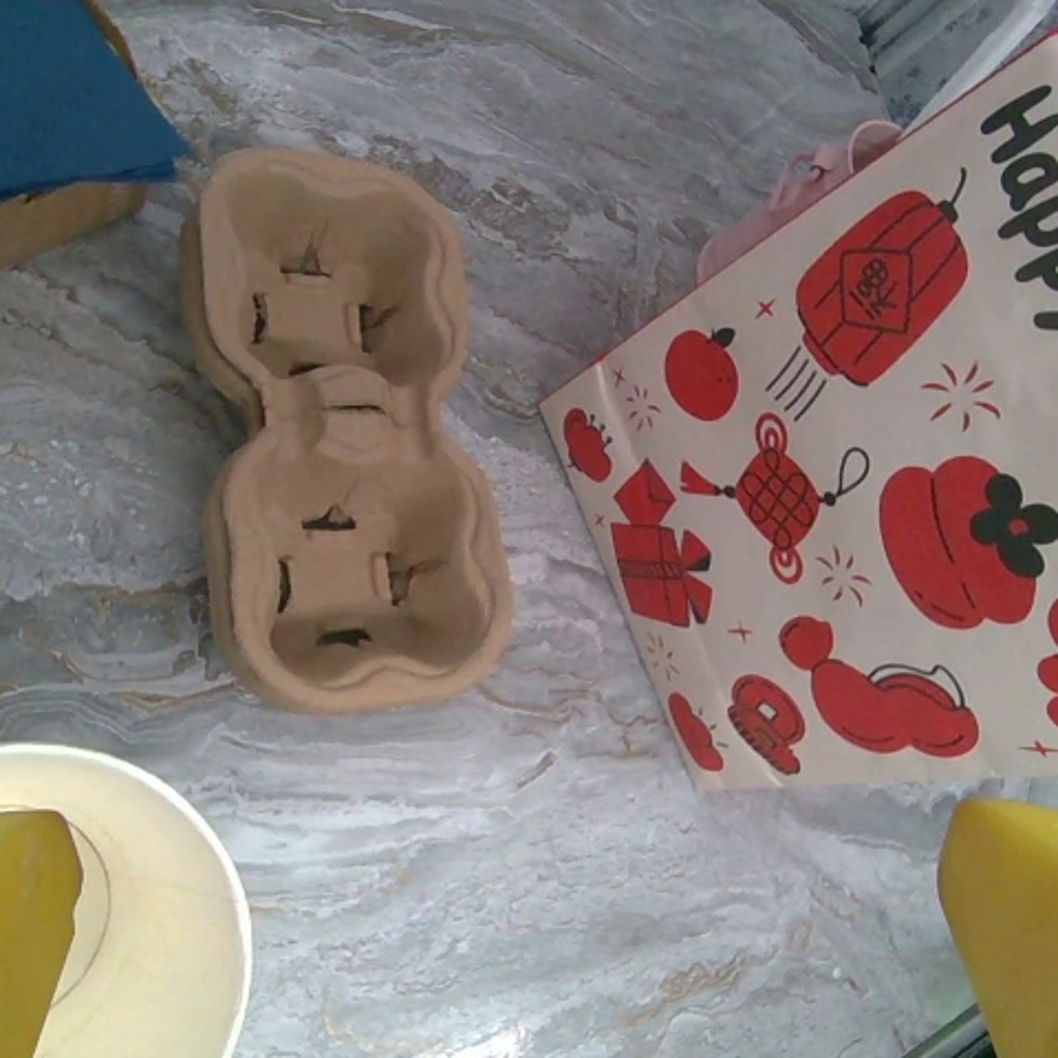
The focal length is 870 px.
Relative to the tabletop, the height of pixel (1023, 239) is 9.3 inches.
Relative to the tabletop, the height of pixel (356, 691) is 2.5 inches.
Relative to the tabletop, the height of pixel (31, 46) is 2.5 inches.
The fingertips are 10.0 inches off the tabletop.
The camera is 13.3 inches above the tabletop.
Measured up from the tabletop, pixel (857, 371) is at 6.8 inches.
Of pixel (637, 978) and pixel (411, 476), pixel (411, 476) is higher.
